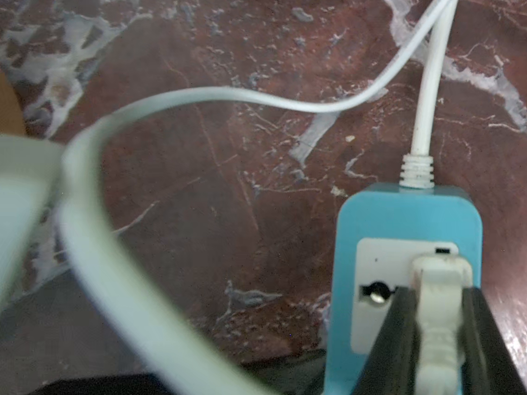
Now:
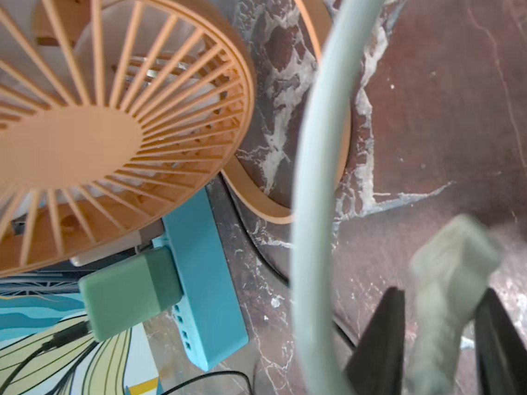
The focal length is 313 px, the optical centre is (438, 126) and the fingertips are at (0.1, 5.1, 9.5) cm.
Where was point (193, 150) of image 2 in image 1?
out of view
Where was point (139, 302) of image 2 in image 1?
out of view
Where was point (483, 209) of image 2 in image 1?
[187, 215]
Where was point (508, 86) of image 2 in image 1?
[200, 109]
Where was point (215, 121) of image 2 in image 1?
out of view
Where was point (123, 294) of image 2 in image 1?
out of view
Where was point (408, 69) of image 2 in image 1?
[105, 111]
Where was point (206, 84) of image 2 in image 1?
out of view
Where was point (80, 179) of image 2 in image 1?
out of view
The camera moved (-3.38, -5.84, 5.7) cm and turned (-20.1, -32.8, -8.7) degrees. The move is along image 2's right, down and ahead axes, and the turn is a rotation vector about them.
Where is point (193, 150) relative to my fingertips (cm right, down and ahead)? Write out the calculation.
Match in image 1: out of view, so can't triangulate
Depth by eye ≈ 15.4 cm
Right of the camera = (x − centre x) × depth ÷ focal length = (193 − 438) × 15.4 ÷ 313 = -12.1 cm
Down from the camera = (y − centre y) × depth ÷ focal length = (150 − 126) × 15.4 ÷ 313 = 1.2 cm
From the fingertips = (right, down, depth) − fingertips = (-12.1, 1.2, 15.4) − (0.1, 5.1, 9.5) = (-12.2, -3.9, 5.9) cm
Between the fingers? no
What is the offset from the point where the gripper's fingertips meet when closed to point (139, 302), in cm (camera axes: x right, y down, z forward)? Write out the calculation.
Match in image 1: out of view, so can't triangulate
Depth by eye ≈ 21.8 cm
Right of the camera ≈ -20.9 cm
Down from the camera ≈ 11.5 cm
From the fingertips = (right, down, depth) − fingertips = (-20.9, 11.5, 21.8) − (0.1, 5.1, 9.5) = (-21.0, 6.4, 12.3) cm
Between the fingers? no
